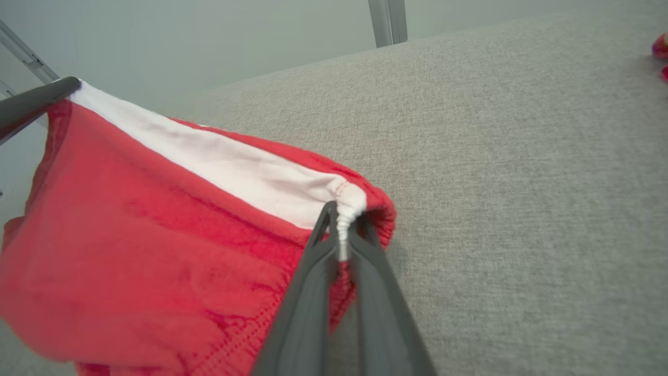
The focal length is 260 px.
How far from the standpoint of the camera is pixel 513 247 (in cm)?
9.7

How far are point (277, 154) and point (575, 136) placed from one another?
0.152 m

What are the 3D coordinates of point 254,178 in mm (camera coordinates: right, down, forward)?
(-45, -5, 147)

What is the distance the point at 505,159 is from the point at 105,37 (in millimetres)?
916

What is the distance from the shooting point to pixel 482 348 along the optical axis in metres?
0.082

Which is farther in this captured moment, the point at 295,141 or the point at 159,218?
the point at 295,141

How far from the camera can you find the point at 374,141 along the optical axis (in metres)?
0.159

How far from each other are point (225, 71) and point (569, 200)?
74.5cm

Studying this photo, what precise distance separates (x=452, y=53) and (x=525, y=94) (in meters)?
0.087

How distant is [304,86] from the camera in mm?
249

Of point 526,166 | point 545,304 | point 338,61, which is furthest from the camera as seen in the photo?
point 338,61

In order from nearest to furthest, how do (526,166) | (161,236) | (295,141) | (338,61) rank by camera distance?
(526,166)
(161,236)
(295,141)
(338,61)

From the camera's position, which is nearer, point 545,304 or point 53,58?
point 545,304

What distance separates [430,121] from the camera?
0.156 m

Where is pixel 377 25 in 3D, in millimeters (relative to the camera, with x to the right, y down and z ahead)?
(92, -345, 543)

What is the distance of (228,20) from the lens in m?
0.572

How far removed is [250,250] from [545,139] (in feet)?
0.513

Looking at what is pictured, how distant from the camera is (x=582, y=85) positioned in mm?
143

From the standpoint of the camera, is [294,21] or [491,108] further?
[294,21]

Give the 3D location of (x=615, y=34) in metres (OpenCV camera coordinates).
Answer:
(0.202, -0.110, 0.170)

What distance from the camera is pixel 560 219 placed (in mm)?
99

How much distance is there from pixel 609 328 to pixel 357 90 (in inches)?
7.70

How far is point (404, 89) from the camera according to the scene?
0.628 feet
